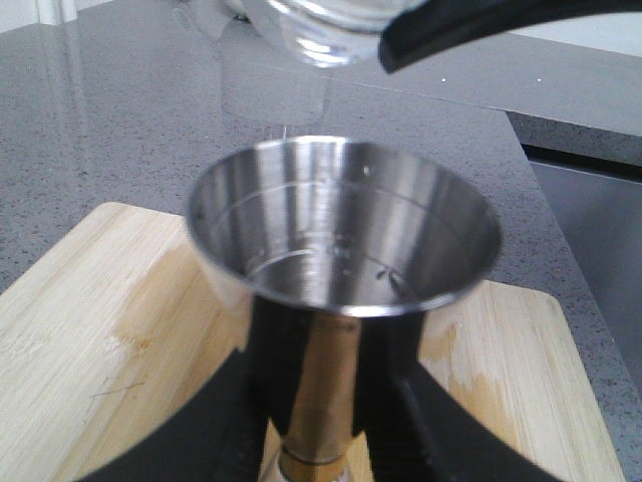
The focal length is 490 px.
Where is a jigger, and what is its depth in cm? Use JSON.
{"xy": [331, 240], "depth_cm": 9.9}
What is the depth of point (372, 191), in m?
0.095
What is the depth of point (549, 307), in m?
0.282
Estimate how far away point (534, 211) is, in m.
0.420
